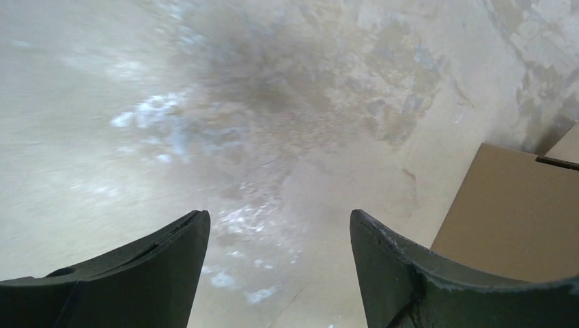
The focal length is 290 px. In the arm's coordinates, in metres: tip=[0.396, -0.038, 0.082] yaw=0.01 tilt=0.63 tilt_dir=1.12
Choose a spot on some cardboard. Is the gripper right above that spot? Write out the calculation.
Cardboard: pixel (509, 231)
Going straight down, the gripper lands at: (253, 177)
Offset right in the picture ≈ 0.185 m
Offset up in the picture ≈ -0.042 m
Picture right, in the arm's axes = (cos(yaw), sin(yaw)) = (cos(0.01), sin(0.01)) = (1.000, 0.010)
Picture up, in the arm's axes = (-sin(yaw), cos(yaw)) = (-0.010, 1.000)
Move = offset right · picture right + offset up · picture up = 0.185 · (1.000, 0.010) + (-0.042) · (-0.010, 1.000) = (0.185, -0.040) m
Goal = tip + move = (0.396, -0.038) + (0.185, -0.040) = (0.581, -0.078) m
Length of the move = √(0.185² + (-0.040)²) = 0.189 m
Lined up (within 0.02 m)? 0.189 ≥ 0.02, so no
